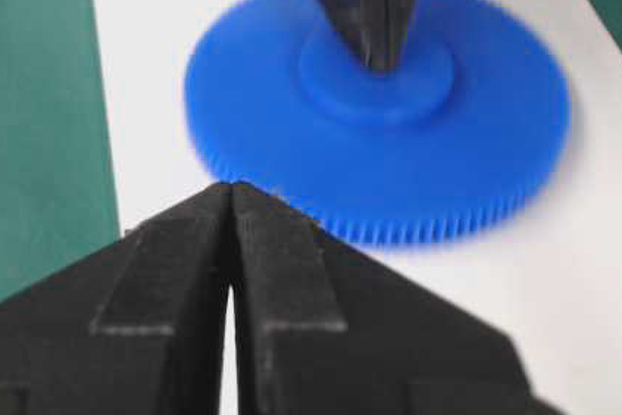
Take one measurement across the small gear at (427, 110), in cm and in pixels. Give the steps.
Physical size ≈ 14.4 cm
Endpoints: (187, 116), (569, 108)
Size in the image = √((569 - 187)² + (116 - 108)²) = 382 px
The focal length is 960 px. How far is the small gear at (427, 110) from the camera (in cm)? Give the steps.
Depth = focal length · physical size / size in the image = 960 · 14.4 / 382 = 36.2 cm
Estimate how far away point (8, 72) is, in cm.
40.5
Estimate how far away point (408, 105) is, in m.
0.354
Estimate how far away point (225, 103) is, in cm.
36.8
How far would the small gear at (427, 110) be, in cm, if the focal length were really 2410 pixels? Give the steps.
Depth = focal length · physical size / size in the image = 2410 · 14.4 / 382 = 90.8 cm
